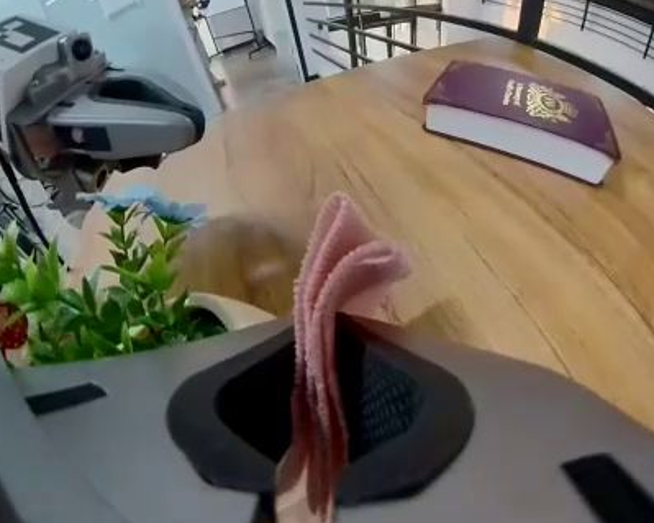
Q1. the camera and the surface at (240, 212) more than 0.55 m apart?
[a] Yes
[b] No
A1. [b]

Q2. Would you say the surface at (525, 54) is behind the surface at (274, 195), depth-wise, from the camera's view?
[a] Yes
[b] No
A2. [a]

Q3. Which of the two, the surface at (530, 222) or the surface at (310, 74), is further from the camera?
[a] the surface at (530, 222)
[b] the surface at (310, 74)
A3. [b]

Q4. need distance the surface at (525, 54) to the surface at (154, 50)
[a] 2.467 m
[b] 1.455 m
A4. [a]

Q5. Hey, which is nearer the camera, the surface at (154, 50) or the surface at (249, 56)?
[a] the surface at (154, 50)
[b] the surface at (249, 56)
A5. [a]

Q6. Any idea how far the surface at (249, 56) is from the surface at (310, 74)?
[a] 2.062 m
[b] 1.304 m
A6. [a]

